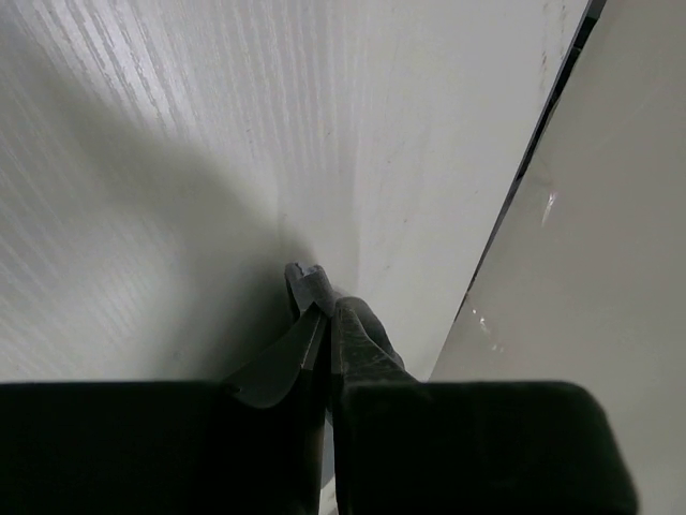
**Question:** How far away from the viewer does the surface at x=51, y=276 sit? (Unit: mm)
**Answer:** ~118 mm.

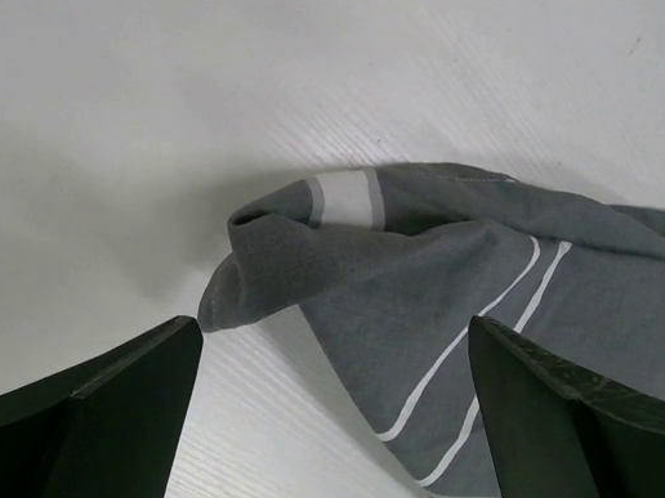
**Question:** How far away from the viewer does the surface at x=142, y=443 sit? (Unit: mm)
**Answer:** ~111 mm.

